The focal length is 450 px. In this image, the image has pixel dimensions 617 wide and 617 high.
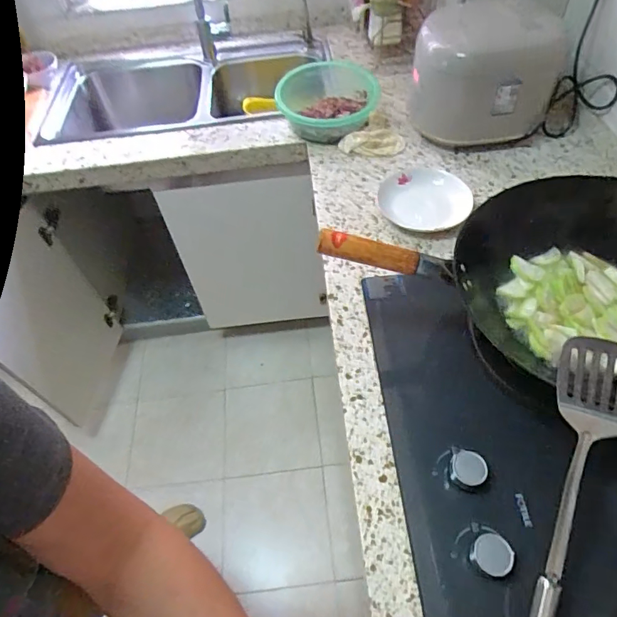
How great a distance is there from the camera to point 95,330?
145.2cm

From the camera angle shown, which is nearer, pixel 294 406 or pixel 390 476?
pixel 390 476

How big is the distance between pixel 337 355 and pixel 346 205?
33.0 centimetres

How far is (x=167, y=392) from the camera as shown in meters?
1.46

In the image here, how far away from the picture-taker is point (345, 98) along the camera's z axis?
1.03 meters

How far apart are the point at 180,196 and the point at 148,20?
510 mm

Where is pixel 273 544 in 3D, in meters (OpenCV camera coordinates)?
(-0.096, 0.653, 1.248)

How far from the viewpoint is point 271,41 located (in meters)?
1.28

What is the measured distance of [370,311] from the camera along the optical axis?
2.369ft

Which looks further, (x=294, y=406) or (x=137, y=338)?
(x=137, y=338)

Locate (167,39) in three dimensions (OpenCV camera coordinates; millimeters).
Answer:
(-395, -754, 1267)

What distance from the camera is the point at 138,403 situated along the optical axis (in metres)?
1.43

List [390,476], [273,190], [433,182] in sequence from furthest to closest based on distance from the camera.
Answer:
[273,190] > [433,182] > [390,476]

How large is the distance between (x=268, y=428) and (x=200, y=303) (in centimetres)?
47.3

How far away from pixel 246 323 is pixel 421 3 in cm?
102.9

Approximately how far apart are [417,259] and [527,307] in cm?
17.3

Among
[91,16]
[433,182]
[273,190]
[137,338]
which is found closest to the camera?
[433,182]

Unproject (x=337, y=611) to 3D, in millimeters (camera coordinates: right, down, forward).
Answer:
(72, 768, 1146)

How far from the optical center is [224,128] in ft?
3.44

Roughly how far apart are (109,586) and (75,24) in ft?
4.84

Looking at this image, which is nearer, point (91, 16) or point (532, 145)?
point (532, 145)

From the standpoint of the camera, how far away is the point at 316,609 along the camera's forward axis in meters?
1.16

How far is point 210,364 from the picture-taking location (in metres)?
1.56
